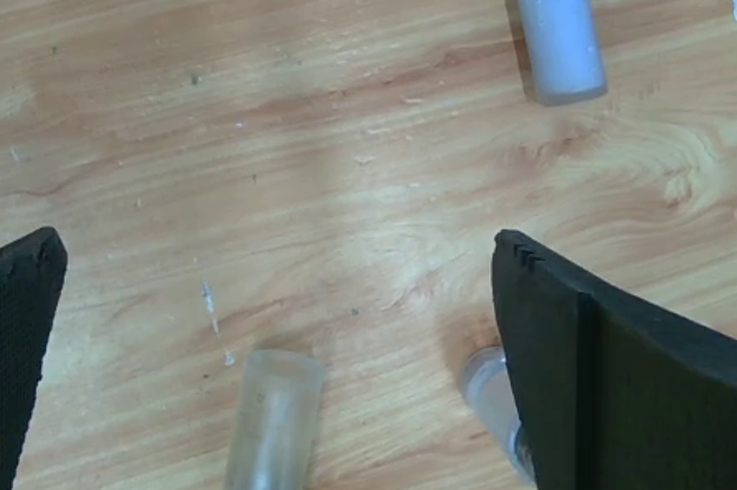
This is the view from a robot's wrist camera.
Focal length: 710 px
Would a gripper starting at the left edge of the image have more or less risk of hitting the bottle located at (491, 398) than one at the right edge? less
Which side of the frame, left or right, holds the bottle located at (491, 398)? right
